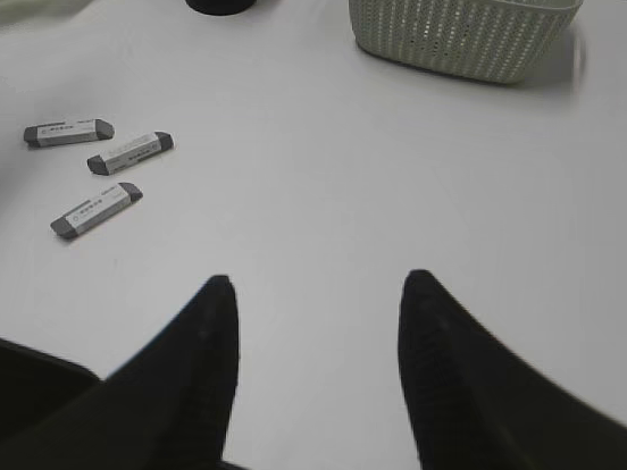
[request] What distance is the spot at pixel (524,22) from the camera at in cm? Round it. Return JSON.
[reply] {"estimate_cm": 44}
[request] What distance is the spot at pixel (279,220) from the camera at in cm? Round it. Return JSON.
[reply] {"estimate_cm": 41}
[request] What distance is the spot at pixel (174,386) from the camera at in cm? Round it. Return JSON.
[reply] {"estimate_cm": 8}
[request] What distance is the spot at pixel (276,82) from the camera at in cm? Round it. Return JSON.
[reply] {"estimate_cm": 50}
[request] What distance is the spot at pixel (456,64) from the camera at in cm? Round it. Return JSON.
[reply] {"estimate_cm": 50}
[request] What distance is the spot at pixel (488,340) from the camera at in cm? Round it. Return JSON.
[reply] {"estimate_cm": 9}
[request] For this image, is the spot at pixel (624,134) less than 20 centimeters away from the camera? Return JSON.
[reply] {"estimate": false}
